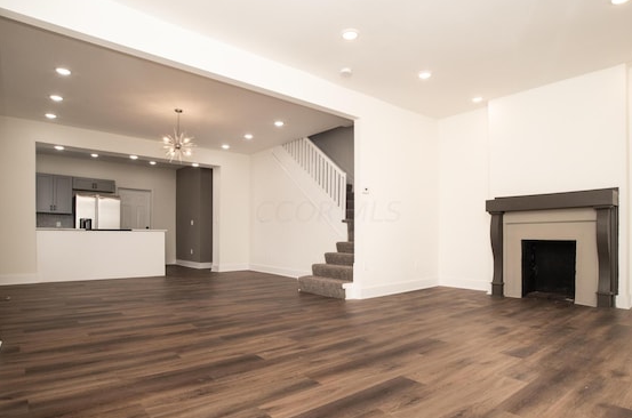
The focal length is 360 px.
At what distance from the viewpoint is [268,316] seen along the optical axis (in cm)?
397

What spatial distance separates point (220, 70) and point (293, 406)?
3.23 meters

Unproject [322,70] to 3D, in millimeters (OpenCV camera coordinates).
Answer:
(90, -1701, 4437)

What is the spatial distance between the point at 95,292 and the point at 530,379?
5769 mm

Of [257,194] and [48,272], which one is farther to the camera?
[257,194]

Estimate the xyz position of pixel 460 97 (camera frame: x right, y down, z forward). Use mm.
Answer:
(2142, -1653, 5301)

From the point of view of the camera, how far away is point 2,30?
11.7 ft

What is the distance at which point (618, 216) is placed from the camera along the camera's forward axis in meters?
4.23

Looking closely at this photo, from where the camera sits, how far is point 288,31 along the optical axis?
3584 mm

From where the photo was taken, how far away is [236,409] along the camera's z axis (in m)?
1.87

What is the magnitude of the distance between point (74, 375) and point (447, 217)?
5491 mm

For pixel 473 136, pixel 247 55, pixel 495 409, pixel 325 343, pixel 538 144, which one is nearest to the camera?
pixel 495 409

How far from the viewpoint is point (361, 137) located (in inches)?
202

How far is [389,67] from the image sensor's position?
14.3 ft

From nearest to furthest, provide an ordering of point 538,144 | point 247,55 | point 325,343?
point 325,343
point 247,55
point 538,144

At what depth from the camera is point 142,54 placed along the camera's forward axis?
334 centimetres

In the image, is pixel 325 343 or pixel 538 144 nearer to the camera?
pixel 325 343

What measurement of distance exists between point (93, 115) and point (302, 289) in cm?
460

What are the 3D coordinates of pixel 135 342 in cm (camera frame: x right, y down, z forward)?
(-151, 112, 308)

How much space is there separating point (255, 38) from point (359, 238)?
2842 mm

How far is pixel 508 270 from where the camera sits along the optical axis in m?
5.12

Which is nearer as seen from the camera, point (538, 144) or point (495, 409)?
point (495, 409)

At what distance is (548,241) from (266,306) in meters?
4.06
